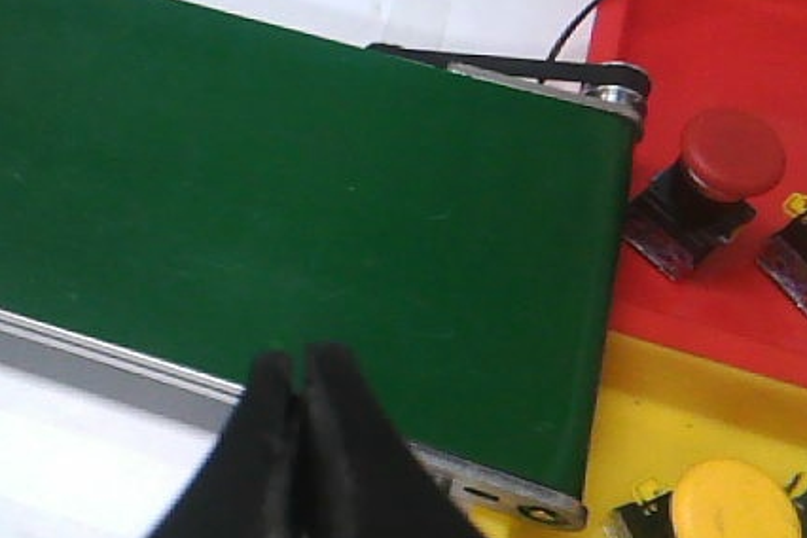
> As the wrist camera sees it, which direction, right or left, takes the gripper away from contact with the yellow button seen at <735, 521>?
left
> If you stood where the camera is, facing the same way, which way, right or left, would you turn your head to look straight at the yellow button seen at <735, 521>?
right
